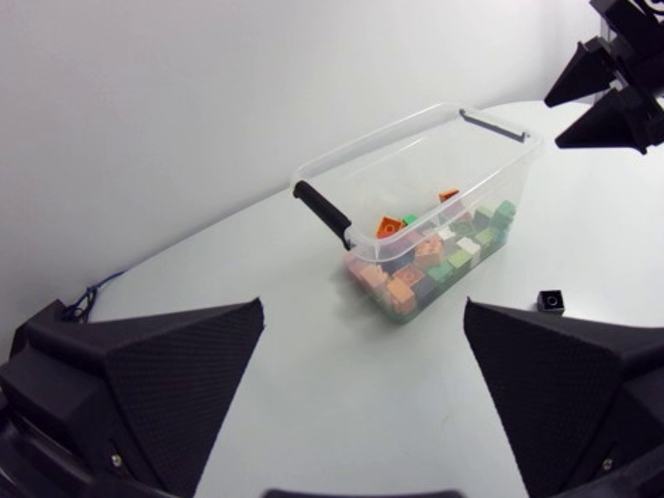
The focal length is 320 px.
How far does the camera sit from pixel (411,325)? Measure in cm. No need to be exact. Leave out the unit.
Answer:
39
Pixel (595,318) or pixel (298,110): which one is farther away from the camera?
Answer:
pixel (298,110)
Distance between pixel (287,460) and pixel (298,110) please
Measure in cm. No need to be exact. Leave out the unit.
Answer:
61
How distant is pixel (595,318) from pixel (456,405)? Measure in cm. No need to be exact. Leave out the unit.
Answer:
22
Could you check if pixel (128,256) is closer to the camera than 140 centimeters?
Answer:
Yep.
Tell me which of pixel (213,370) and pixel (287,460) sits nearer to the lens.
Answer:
pixel (213,370)
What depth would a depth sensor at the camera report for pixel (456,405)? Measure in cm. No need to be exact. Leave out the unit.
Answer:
30
